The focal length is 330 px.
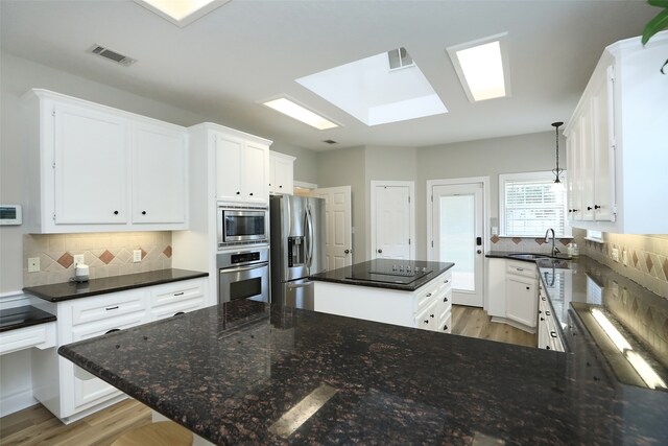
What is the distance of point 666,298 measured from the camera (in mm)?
1915

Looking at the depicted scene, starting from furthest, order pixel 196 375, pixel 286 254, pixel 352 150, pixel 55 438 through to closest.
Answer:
pixel 352 150 > pixel 286 254 > pixel 55 438 > pixel 196 375

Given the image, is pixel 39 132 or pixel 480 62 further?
pixel 480 62

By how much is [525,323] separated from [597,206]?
2.49 m

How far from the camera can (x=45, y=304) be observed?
2.31m

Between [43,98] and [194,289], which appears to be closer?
[43,98]

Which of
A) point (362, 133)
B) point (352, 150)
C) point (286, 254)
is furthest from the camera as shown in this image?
point (352, 150)

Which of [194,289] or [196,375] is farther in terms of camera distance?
[194,289]

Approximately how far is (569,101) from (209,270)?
406 centimetres

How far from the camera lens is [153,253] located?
3299 millimetres

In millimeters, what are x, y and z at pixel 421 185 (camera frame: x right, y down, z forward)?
(1474, -635, 5531)

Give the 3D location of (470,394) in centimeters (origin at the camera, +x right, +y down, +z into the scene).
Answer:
(32, 40, 76)

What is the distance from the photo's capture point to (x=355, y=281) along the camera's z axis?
2.53 metres

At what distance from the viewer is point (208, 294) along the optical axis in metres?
3.11

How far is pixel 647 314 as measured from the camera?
1620mm

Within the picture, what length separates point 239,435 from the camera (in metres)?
0.63

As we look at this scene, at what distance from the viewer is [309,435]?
620 millimetres

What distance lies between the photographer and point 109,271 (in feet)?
9.67

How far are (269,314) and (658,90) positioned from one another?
2.11 meters

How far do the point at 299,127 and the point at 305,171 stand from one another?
126 centimetres

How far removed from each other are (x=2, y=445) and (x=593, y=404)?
313 cm

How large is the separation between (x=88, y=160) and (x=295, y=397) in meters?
2.72

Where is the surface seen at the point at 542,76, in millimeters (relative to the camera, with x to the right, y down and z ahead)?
(1827, -1282, 2871)
